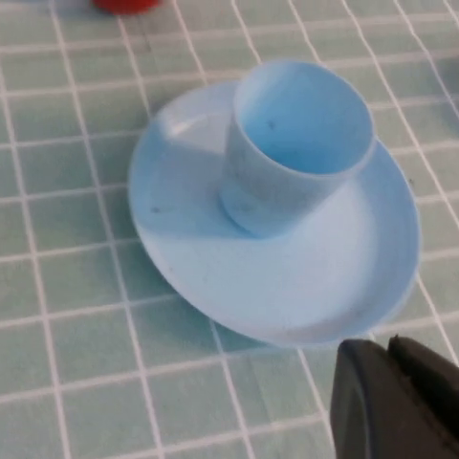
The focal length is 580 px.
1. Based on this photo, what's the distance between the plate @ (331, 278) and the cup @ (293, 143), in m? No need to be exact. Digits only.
0.09
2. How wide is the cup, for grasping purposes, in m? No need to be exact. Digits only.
0.10
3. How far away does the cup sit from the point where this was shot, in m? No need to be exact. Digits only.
0.36
